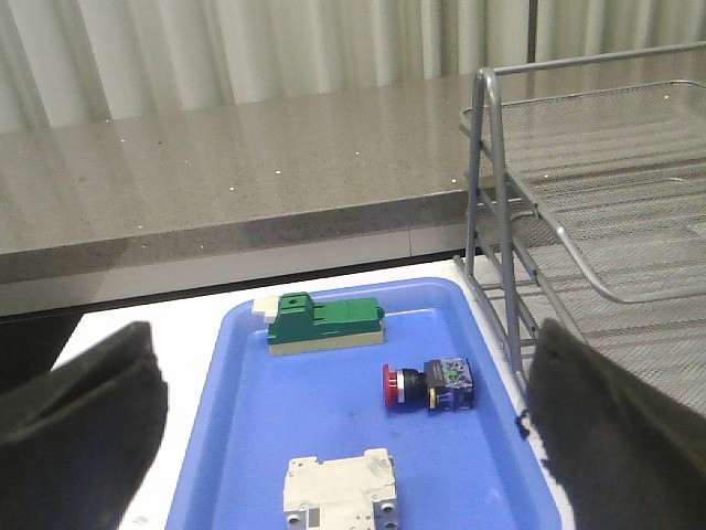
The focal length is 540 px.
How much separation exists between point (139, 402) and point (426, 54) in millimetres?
1205

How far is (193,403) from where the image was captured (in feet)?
1.68

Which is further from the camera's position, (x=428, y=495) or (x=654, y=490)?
(x=428, y=495)

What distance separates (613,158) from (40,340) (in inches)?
26.97

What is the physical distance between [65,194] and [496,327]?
632 mm

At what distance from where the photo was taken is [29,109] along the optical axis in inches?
46.77

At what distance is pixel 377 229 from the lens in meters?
0.66

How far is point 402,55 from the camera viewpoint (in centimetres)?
121.0

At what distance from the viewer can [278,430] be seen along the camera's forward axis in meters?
0.47

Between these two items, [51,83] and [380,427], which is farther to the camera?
[51,83]

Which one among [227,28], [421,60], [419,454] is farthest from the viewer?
[421,60]

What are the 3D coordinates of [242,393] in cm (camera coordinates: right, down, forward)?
(-10.5, 14.4, 51.3)

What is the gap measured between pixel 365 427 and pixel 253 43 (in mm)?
918

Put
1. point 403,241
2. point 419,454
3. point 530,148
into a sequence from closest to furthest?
point 419,454 < point 530,148 < point 403,241

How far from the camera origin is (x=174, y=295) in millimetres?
685

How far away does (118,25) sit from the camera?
3.620ft

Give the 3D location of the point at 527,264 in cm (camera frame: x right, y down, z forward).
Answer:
(13.5, 1.9, 42.2)

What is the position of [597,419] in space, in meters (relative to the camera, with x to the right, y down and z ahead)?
(0.037, 0.027, 0.082)

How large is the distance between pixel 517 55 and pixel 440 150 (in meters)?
0.57

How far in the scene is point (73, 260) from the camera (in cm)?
64.6

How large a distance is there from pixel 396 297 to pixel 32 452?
532 millimetres

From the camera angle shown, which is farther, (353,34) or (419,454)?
(353,34)

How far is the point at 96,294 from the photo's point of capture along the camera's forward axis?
0.67 metres
